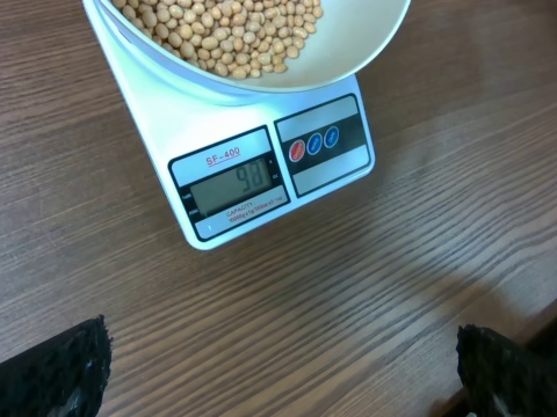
**Question:** I'd like the distance from the camera to the point at (519, 59). Round it.
**Answer:** 0.36 m.

**Question:** what is distance of the point at (225, 224) to the camera
Round it.
**Answer:** 0.25 m.

**Question:** Estimate the distance from the camera to the point at (21, 75). Round it.
**Answer:** 0.21 m.

**Question:** the depth at the point at (346, 159)? Round it.
**Answer:** 0.28 m.

**Question:** I want to know how far the point at (173, 207) is from the camera. Round it.
**Answer:** 0.23 m.

**Question:** What's the depth to the point at (500, 289)? Round it.
**Answer:** 0.37 m.

